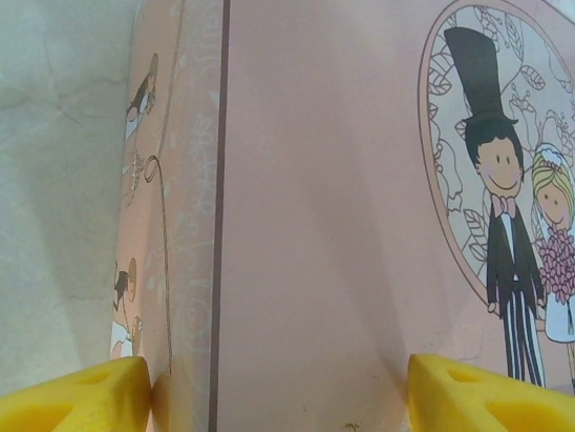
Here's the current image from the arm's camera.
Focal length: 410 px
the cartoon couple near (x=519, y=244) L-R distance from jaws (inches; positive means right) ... +3.2
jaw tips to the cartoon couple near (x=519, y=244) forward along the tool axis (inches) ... 2.0
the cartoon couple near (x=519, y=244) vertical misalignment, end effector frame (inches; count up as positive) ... +0.3
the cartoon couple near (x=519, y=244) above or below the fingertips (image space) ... above
